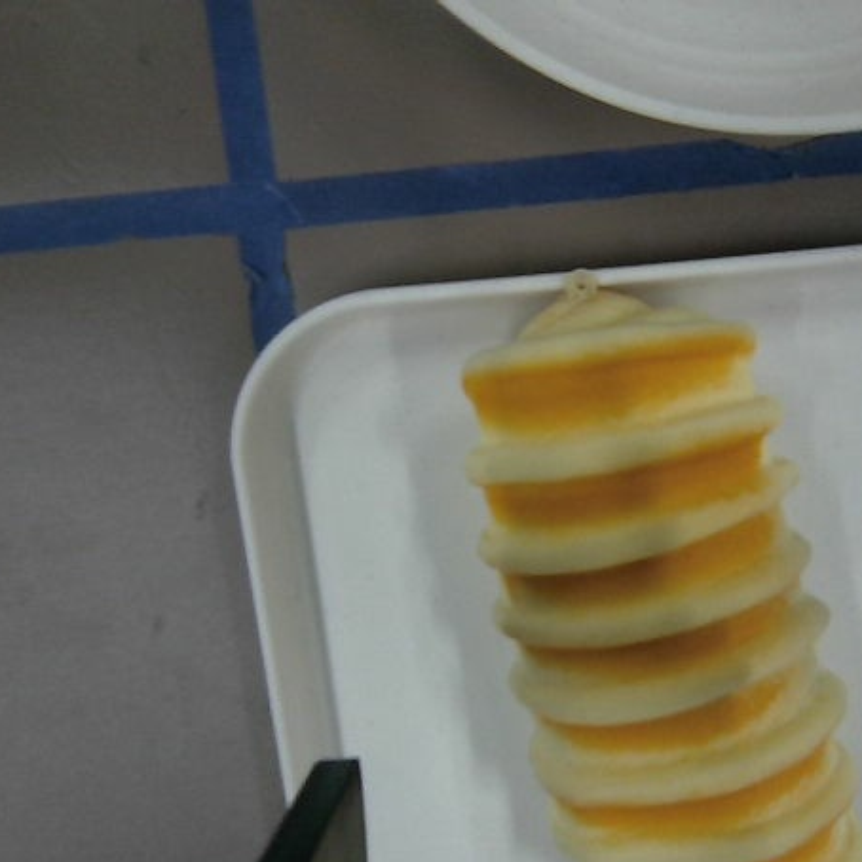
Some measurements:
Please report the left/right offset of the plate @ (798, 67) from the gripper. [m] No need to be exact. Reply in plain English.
The side-to-side move that centers the gripper on the plate @ (798, 67) is 0.03m to the right.

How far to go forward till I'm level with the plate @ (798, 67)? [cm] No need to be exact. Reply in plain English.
To be level with the plate @ (798, 67), the gripper must still advance 3cm.

